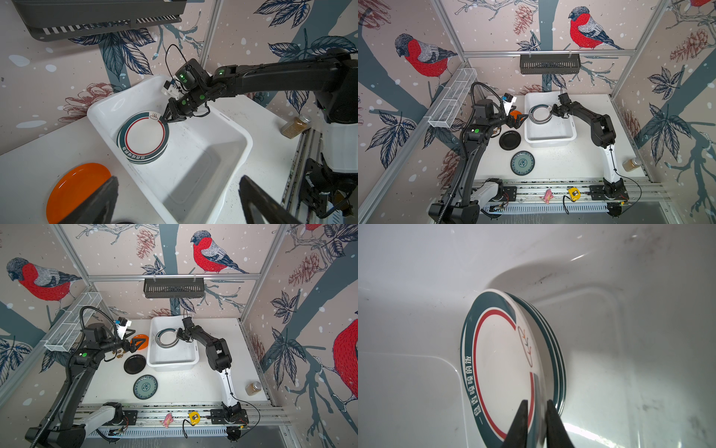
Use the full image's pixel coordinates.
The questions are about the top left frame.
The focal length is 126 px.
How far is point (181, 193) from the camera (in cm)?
39.0
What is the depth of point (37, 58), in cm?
35.7
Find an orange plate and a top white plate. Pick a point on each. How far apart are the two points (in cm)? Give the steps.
Orange plate: pixel (77, 189), depth ~ 35.6 cm
Top white plate: pixel (144, 133), depth ~ 48.4 cm
Offset across the image ~ 19.9 cm
Depth offset = 48.4 - 35.6 = 12.8 cm
Distance = sqrt(offset across the image**2 + depth offset**2) = sqrt(19.9**2 + 12.8**2) = 23.7 cm
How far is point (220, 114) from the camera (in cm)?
42.7
